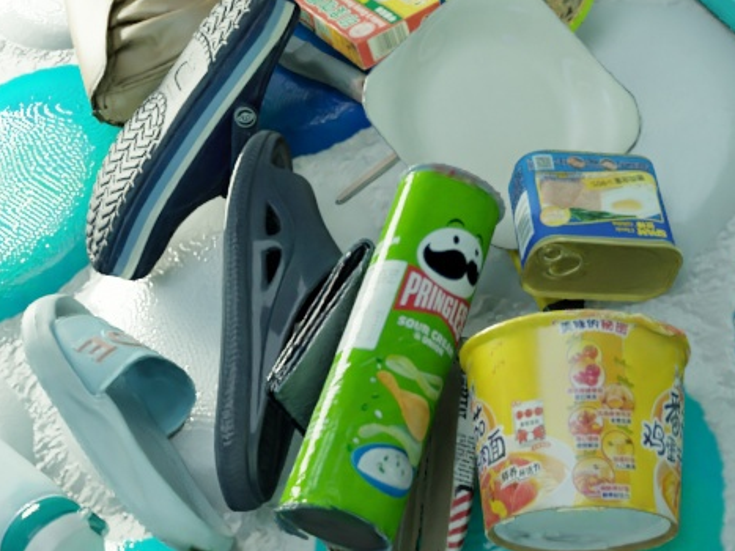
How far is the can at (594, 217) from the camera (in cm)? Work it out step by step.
Edges: (513, 228), (671, 229)
True span ≈ 10.2 cm
Span in the image = sqrt((671 - 513)^2 + (229 - 228)^2) = 158 px
Focal length ≈ 1440 px
Depth = focal length * true span / span in the image = 1440 * 10.2 / 158 = 93.0 cm
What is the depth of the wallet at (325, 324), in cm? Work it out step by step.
Edges: (367, 240), (289, 418)
True span ≈ 12.5 cm
Span in the image = sqrt((367 - 289)^2 + (418 - 240)^2) = 194 px
Depth = focal length * true span / span in the image = 1440 * 12.5 / 194 = 92.8 cm
